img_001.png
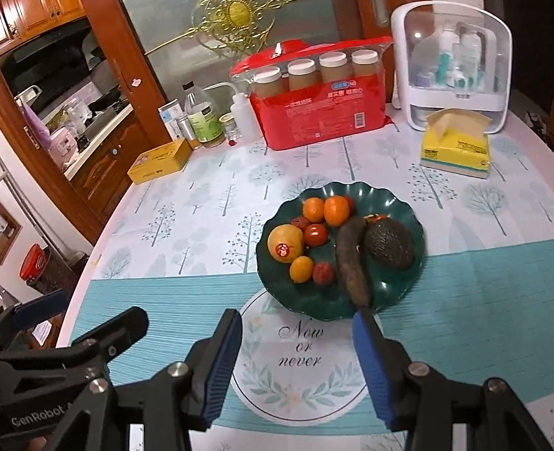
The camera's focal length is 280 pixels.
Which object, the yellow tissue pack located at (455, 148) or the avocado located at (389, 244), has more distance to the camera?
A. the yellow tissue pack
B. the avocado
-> A. the yellow tissue pack
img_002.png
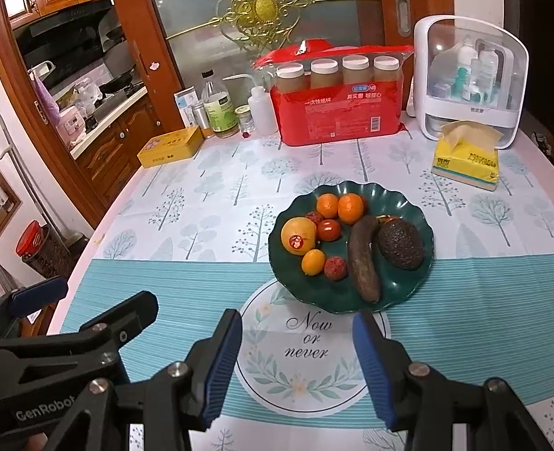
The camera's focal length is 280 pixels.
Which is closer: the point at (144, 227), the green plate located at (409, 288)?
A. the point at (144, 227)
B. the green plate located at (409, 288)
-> B. the green plate located at (409, 288)
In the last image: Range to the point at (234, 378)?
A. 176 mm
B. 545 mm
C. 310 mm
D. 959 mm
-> C. 310 mm
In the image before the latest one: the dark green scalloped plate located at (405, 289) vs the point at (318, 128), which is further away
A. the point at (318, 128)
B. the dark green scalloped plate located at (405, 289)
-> A. the point at (318, 128)
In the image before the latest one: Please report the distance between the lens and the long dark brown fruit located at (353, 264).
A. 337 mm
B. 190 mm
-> A. 337 mm
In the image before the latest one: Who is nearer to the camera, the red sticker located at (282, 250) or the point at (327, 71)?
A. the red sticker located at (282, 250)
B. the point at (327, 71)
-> A. the red sticker located at (282, 250)
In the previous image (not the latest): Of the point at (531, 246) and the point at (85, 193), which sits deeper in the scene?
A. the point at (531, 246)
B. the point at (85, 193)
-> B. the point at (85, 193)
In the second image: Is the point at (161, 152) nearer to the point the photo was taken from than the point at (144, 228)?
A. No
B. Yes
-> A. No
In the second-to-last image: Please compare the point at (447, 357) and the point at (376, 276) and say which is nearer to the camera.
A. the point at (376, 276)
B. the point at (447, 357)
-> B. the point at (447, 357)
